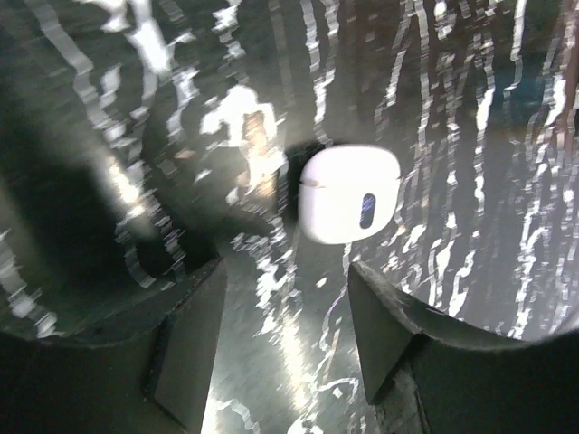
how far ahead of the gripper tips is the charging case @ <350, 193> along its axis
Tell me briefly. I'd say 2.8 cm.
How much do the fingers need to go left or right to get in line with the charging case? Tell me briefly. 2.8 cm right to line up with the charging case.
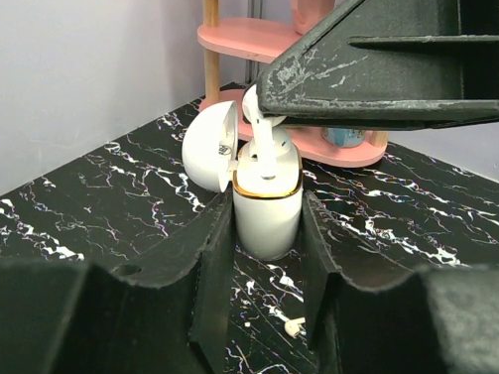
How much do the fingers need to go left or right to get in line with the white charging case @ <268, 212>? Reply in plain English. 0.1 cm right to line up with the white charging case @ <268, 212>.
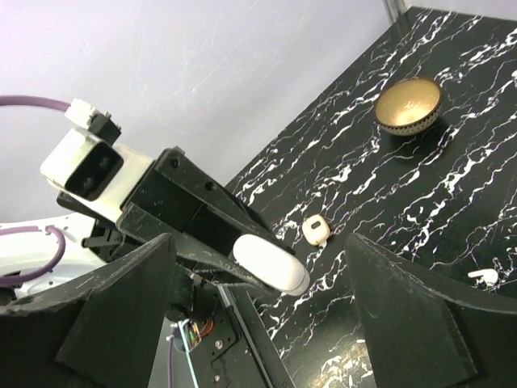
How much do the fingers need to go left or right to get in line with the case? Tell me briefly. 0.8 cm right to line up with the case.
